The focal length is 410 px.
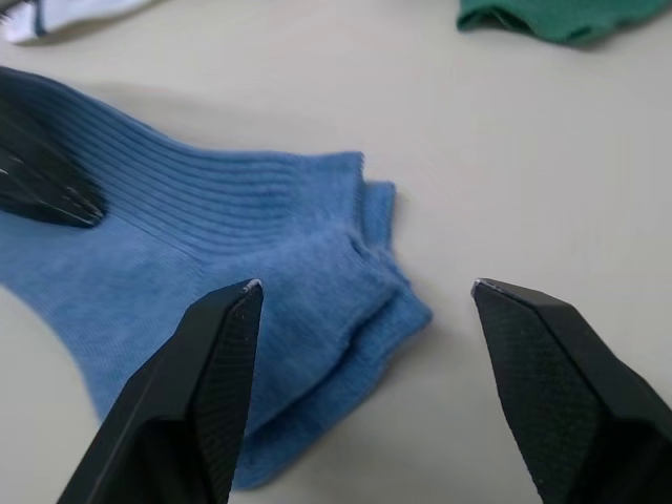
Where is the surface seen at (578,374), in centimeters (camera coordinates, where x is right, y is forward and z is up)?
(3.8, 6.3, -1.9)

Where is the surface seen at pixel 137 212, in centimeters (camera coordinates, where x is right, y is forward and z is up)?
(-7.6, 15.8, 1.4)

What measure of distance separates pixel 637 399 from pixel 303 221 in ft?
0.31

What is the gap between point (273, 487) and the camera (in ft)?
0.30

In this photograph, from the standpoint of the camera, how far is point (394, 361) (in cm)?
10.4

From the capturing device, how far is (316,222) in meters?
0.13

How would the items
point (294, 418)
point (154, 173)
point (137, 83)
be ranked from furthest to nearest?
point (137, 83) > point (154, 173) > point (294, 418)

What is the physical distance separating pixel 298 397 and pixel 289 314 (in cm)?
2.1

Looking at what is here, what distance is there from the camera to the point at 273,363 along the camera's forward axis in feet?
0.34

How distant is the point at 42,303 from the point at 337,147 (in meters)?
0.11

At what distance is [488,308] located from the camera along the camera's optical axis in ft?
0.32

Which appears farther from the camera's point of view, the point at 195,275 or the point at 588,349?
the point at 195,275

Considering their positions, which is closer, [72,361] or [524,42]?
[72,361]

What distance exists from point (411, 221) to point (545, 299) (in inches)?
1.98

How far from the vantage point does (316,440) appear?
98mm

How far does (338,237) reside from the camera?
117 millimetres

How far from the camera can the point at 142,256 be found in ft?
0.47

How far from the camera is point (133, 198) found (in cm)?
16.0

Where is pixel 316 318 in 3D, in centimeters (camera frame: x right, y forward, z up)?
(-0.5, 10.6, -1.8)

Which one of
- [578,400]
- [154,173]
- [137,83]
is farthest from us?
[137,83]

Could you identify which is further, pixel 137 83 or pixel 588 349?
pixel 137 83

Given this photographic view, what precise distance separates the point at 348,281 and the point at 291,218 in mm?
37

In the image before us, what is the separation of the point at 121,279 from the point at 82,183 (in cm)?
5.3
